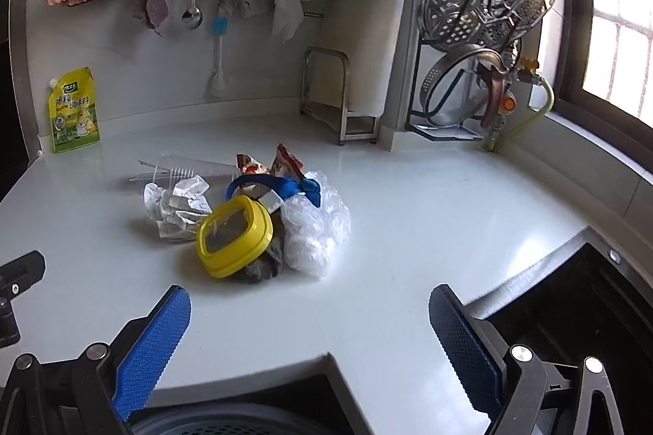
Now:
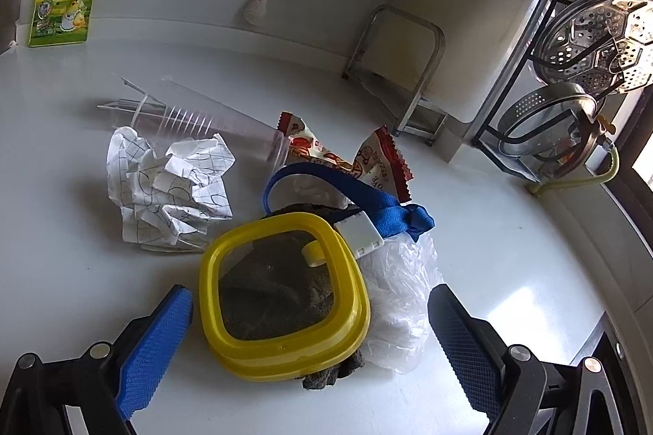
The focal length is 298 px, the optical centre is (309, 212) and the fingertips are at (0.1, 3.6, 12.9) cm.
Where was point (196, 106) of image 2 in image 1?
[188, 166]
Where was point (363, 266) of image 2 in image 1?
[276, 216]
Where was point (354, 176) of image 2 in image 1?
[272, 175]
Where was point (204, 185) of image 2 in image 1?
[194, 199]
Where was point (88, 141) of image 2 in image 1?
[128, 200]
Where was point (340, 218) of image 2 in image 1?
[261, 196]
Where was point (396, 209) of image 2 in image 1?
[291, 183]
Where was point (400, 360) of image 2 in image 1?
[308, 261]
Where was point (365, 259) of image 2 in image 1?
[278, 212]
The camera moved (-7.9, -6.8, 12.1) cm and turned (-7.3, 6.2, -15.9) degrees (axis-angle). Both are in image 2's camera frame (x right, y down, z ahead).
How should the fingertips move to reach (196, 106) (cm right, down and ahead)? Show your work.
In image 1: (188, 166)
Lens distortion: too large to triangulate
Estimated depth ~ 15.9 cm
Right of the camera ~ -6.7 cm
Down from the camera ~ -6.3 cm
Offset = (right, down, depth) - fingertips = (-6.7, -6.3, 15.9) - (0.1, 3.6, 12.9) = (-6.8, -9.9, 3.0) cm
Between the fingers? no
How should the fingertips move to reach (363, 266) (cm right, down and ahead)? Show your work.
In image 1: (276, 216)
Lens distortion: small
Corrected for the turn = (276, 216) rotated by (7.3, -6.2, 15.9) degrees = (248, 164)
Parallax in x = 248 - 363 = -115 px
Pixels from centre = 248 - 309 = -61 px
Depth = (focal length * move right - pixels from centre * move ahead) / parallax = (298 * (-7.9) - (-61) * 12.1) / (-115) = (-2354.2 - (-738.1)) / (-115) = -1616.1 / (-115) = 14.1 cm
Right of the camera = (x - centre x) * depth / focal length = (363 - 309) * 14.1 / 298 = 2.6 cm
Down from the camera = (y - centre y) * depth / focal length = (266 - 212) * 14.1 / 298 = 2.6 cm
Offset = (right, down, depth) - fingertips = (2.6, 2.6, 14.1) - (0.1, 3.6, 12.9) = (2.5, -1.0, 1.2) cm
Between the fingers? maybe
